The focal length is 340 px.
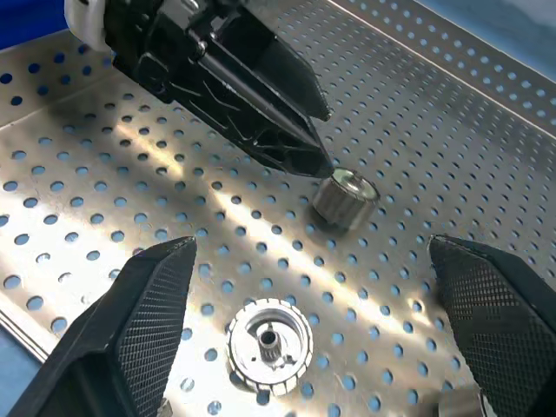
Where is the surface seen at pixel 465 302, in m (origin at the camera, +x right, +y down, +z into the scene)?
(0.047, 0.023, 0.083)

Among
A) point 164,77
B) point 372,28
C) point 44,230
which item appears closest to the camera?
point 164,77

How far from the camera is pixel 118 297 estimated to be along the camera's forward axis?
0.222 feet

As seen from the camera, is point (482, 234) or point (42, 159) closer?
point (42, 159)

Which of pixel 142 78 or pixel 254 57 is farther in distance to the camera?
pixel 254 57

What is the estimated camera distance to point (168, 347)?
0.080m

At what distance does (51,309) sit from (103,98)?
14.5cm

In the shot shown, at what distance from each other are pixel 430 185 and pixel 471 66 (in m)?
0.211

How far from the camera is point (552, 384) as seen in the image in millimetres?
58

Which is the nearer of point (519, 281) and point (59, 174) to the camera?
point (519, 281)

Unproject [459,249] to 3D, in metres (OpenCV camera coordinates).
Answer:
(0.049, 0.011, 0.089)

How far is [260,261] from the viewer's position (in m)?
0.201

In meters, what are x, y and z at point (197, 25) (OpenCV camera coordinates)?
(-0.030, -0.072, 0.134)

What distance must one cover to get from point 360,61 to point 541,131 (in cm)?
22.5

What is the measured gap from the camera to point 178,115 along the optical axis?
0.803 feet

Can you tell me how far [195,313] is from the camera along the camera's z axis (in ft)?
0.576

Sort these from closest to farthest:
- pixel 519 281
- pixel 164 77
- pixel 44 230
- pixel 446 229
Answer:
pixel 519 281 → pixel 164 77 → pixel 44 230 → pixel 446 229

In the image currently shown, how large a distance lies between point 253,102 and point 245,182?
0.311 ft

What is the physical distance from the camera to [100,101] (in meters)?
0.233

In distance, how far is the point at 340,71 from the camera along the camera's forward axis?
1.131 ft

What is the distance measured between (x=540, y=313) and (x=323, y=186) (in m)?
0.165

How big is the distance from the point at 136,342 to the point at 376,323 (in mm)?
165

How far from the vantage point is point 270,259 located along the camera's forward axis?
20.4cm
